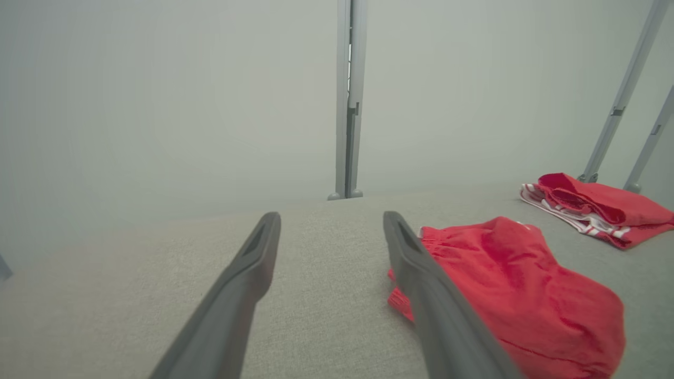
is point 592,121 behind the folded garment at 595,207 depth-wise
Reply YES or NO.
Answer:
YES
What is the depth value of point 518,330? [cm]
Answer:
I'd estimate 16.8 cm.
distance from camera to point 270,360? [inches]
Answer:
I'd estimate 7.8 in.
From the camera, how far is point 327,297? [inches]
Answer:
About 10.0 in from the camera.
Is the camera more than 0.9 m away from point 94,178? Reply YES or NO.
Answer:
NO
